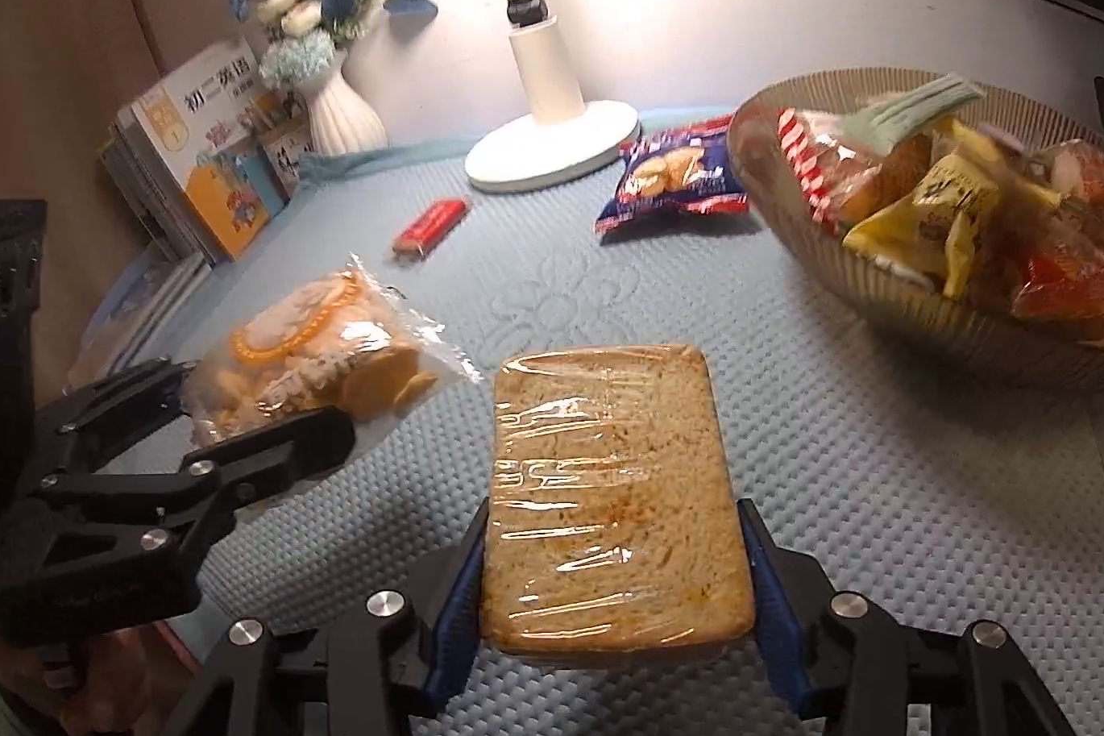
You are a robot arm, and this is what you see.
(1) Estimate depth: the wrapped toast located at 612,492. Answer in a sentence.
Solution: The camera sees the wrapped toast located at 612,492 at a depth of 0.101 m.
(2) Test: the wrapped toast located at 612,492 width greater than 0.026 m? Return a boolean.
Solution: True
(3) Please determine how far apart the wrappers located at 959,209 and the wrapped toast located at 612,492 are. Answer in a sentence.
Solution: The Euclidean distance from the wrappers located at 959,209 to the wrapped toast located at 612,492 measures 0.143 m.
